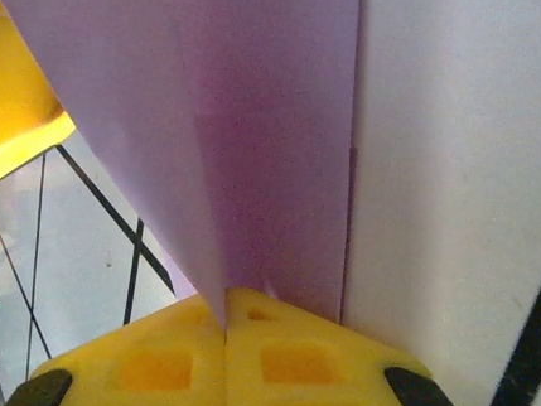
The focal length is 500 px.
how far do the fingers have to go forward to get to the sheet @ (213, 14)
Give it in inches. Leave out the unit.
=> 0.8
